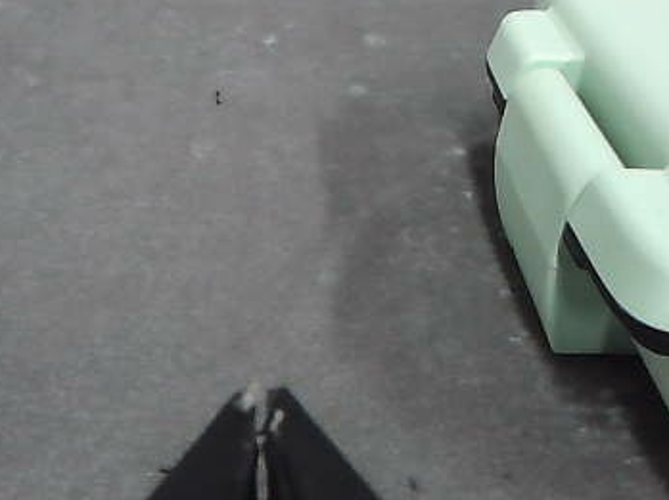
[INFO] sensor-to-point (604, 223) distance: 0.245 metres
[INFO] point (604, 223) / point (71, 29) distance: 0.381 metres
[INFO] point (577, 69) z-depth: 0.322 metres
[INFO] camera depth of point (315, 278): 0.333 metres
